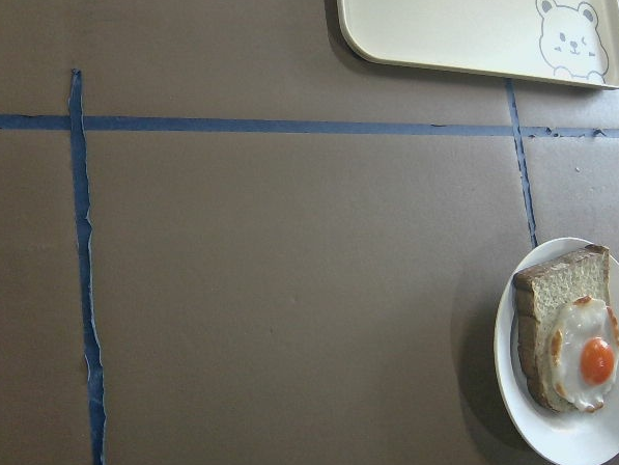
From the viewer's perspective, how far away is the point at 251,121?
370 millimetres

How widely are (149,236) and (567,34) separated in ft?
1.637

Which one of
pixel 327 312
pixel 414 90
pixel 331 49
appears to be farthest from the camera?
pixel 414 90

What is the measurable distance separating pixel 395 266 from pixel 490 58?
0.787ft

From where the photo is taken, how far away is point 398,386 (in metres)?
0.393

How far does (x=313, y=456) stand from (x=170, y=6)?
349 mm

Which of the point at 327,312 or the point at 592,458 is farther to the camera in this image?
the point at 592,458

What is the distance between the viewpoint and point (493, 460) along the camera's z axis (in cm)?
42.0

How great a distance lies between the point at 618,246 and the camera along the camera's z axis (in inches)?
20.70

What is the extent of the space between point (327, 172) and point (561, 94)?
0.304m

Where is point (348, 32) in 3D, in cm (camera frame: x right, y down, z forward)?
(3.3, -16.8, 40.4)

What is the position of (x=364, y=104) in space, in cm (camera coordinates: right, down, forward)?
(4.7, -11.0, 41.4)

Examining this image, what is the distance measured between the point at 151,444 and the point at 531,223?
38.8 cm

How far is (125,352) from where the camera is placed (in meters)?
0.314

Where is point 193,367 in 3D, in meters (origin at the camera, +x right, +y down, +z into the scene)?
(-0.079, 0.093, 0.330)

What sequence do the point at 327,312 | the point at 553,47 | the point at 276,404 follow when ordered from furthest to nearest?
the point at 553,47
the point at 327,312
the point at 276,404

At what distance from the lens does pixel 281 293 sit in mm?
362

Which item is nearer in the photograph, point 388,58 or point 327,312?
point 327,312

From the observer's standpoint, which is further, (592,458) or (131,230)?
(592,458)

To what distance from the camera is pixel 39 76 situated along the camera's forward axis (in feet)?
1.027

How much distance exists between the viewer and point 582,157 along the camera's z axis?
0.521 m

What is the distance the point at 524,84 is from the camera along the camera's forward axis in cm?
49.8

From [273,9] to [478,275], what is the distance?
0.290 meters
